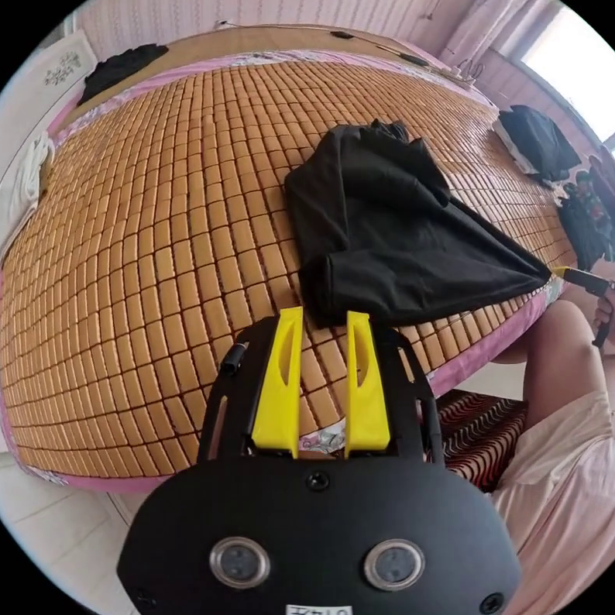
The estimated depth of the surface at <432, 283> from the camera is 25.6 cm.
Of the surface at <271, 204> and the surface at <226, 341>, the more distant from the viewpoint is the surface at <271, 204>.
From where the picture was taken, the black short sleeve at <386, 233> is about 26.9 cm away.
